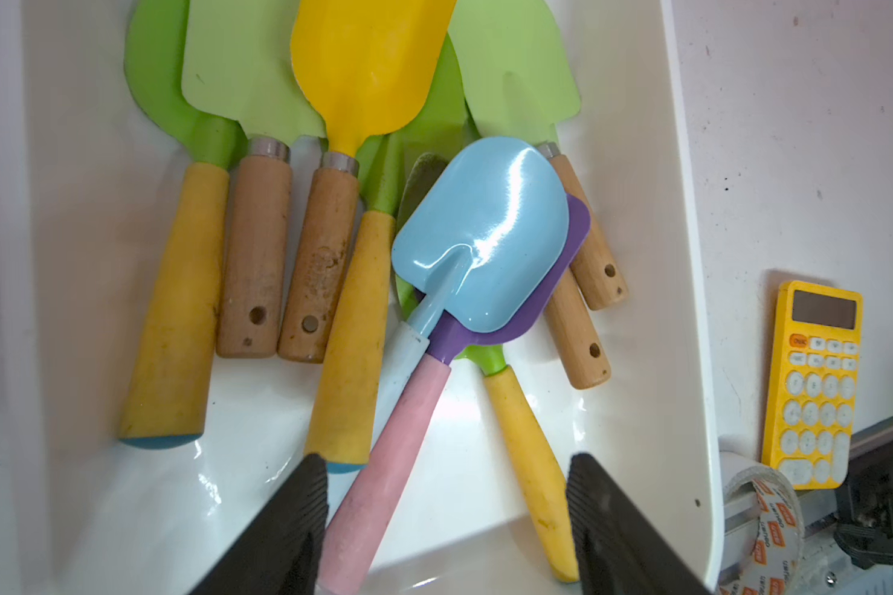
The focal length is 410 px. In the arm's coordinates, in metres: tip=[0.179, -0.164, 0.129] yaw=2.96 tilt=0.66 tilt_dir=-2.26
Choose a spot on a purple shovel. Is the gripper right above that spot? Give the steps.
Purple shovel: at (400, 452)
Spot straight below the gripper: (381, 402)
Gap right in the picture ≈ 0.013 m
Gap up in the picture ≈ -0.026 m
Picture right, in the arm's axes = (cos(yaw), sin(yaw)) = (cos(2.96), sin(2.96)) = (-0.984, 0.181)
Picture up, in the arm's axes = (-sin(yaw), cos(yaw)) = (-0.181, -0.984)
Move = gap right * picture right + gap up * picture up = 0.013 * (-0.984, 0.181) + (-0.026) * (-0.181, -0.984) = (-0.008, 0.028) m
New position = tip + move = (0.179, -0.164) + (-0.008, 0.028) = (0.171, -0.136) m
Distance to move = sqrt((-0.008)^2 + 0.028^2) = 0.029 m
Lined up (within 0.02 m)? 0.029 >= 0.02, so no
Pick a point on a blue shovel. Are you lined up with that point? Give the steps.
Blue shovel: at (481, 233)
Spot straight below the gripper: (381, 402)
Gap right in the picture ≈ 0.046 m
Gap up in the picture ≈ 0.066 m
Picture right, in the arm's axes = (cos(yaw), sin(yaw)) = (cos(2.96), sin(2.96)) = (-0.984, 0.181)
Picture up, in the arm's axes = (-sin(yaw), cos(yaw)) = (-0.181, -0.984)
Move = gap right * picture right + gap up * picture up = 0.046 * (-0.984, 0.181) + 0.066 * (-0.181, -0.984) = (-0.057, -0.057) m
New position = tip + move = (0.179, -0.164) + (-0.057, -0.057) = (0.122, -0.221) m
Distance to move = sqrt((-0.057)^2 + (-0.057)^2) = 0.081 m
Lined up (within 0.02 m)? 0.081 >= 0.02, so no
